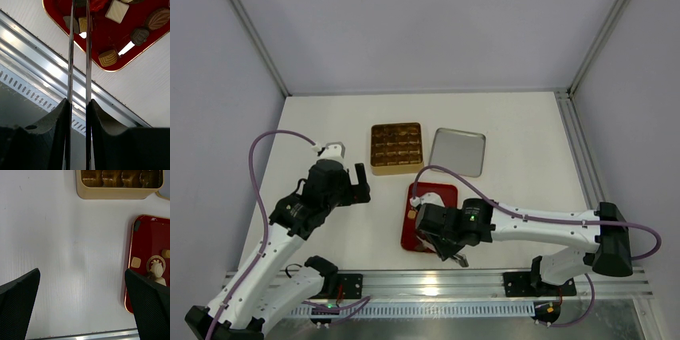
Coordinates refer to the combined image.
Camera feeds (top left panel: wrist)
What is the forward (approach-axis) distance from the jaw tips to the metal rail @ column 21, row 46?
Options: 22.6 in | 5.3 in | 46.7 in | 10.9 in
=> 5.3 in
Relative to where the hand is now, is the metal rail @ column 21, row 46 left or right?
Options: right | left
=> left
